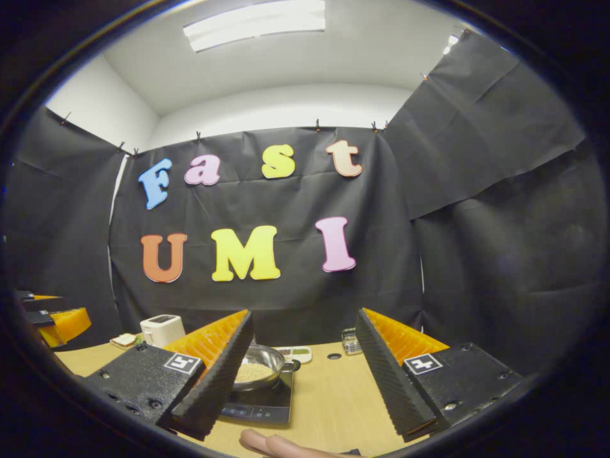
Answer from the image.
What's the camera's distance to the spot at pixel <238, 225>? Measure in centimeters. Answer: 104.8 cm or so.
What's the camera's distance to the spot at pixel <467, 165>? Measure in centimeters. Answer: 57.5 cm or so.
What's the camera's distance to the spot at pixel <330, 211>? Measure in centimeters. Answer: 106.6 cm or so.
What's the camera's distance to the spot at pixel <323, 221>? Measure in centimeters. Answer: 103.8 cm or so.
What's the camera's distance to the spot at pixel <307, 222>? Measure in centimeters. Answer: 105.8 cm or so.
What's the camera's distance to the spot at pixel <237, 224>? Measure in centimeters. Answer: 105.0 cm or so.
